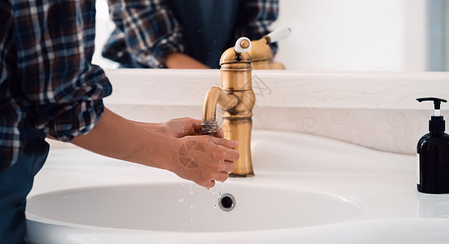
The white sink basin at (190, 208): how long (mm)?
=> about 500 mm
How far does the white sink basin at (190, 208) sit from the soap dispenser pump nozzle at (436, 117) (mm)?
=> about 386 mm
